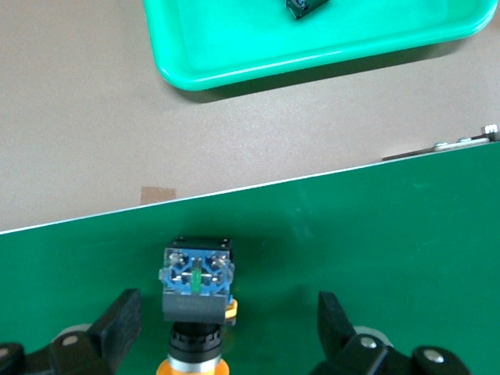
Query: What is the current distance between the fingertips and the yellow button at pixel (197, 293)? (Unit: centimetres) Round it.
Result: 2
